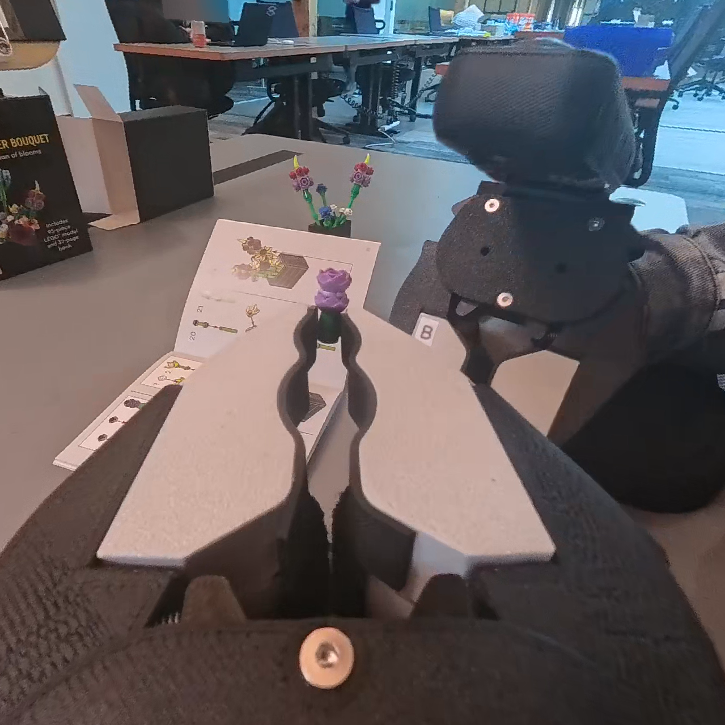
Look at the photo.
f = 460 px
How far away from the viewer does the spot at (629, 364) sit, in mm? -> 169 mm
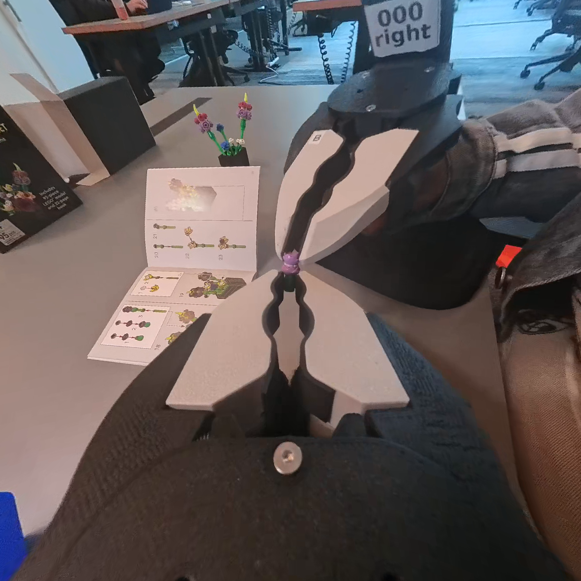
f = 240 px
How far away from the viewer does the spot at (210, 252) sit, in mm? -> 243 mm
